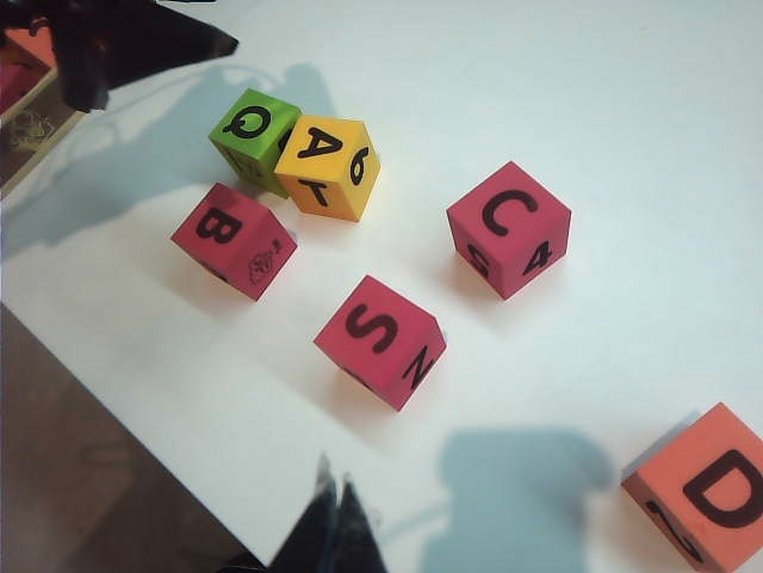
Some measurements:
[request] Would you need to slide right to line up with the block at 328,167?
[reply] no
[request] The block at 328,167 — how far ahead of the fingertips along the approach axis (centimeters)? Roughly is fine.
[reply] That'd be 28 centimeters.
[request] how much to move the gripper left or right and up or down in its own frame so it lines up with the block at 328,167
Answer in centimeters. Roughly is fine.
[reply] It's 4 centimeters left and 4 centimeters down.
